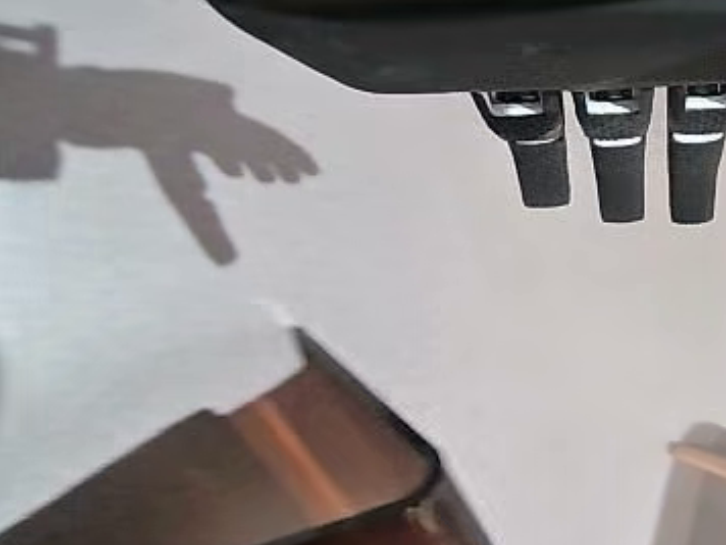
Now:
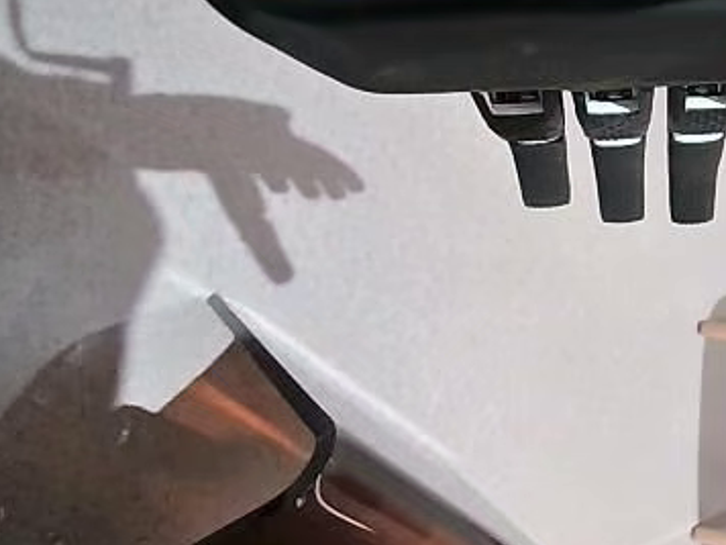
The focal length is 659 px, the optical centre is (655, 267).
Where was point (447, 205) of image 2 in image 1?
[493, 290]
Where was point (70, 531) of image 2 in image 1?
[114, 510]
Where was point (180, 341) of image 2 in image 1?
[257, 360]
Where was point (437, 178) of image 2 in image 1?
[491, 266]
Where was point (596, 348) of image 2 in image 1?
[580, 446]
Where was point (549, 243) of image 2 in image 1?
[564, 342]
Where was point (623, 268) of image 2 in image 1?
[619, 378]
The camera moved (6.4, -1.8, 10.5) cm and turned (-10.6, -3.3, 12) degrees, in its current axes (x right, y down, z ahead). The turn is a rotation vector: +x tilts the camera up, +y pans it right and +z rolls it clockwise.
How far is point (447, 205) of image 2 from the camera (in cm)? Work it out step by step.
Match in image 1: (493, 290)
Lens distortion: small
With the camera's turn undone = (493, 290) rotated by (10.6, 3.3, -12) degrees = (527, 198)
Disparity in x = 527 − 447 = 80 px
Pixels from centre = 527 − 655 = -128 px
Depth = (focal length × move right − pixels from centre × move ahead) / disparity = (659 × 6.4 − (-128) × 10.5) / 80 = (4217.6 − (-1344)) / 80 = 5561.6 / 80 = 69.5 cm
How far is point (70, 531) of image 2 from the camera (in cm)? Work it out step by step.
Match in image 1: (114, 510)
Lens distortion: small
With the camera's turn undone = (114, 510) rotated by (10.6, 3.3, -12) degrees = (247, 464)
Disparity in x = 247 − 70 = 177 px
Pixels from centre = 247 − 655 = -408 px
Depth = (focal length × move right − pixels from centre × move ahead) / disparity = (659 × 6.4 − (-408) × 10.5) / 177 = (4217.6 − (-4284)) / 177 = 8501.6 / 177 = 48.0 cm
